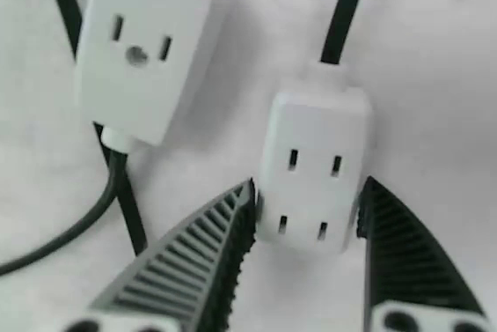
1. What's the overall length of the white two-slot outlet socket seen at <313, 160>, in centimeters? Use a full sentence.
From one end to the other, the white two-slot outlet socket seen at <313, 160> is roughly 5.6 cm.
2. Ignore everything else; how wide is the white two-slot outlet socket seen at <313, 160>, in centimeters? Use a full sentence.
Edge to edge, the white two-slot outlet socket seen at <313, 160> spans 2.9 cm.
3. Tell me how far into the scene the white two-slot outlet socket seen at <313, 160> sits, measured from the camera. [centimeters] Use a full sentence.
Seen from the camera, the white two-slot outlet socket seen at <313, 160> lies at a depth of 11.0 cm.
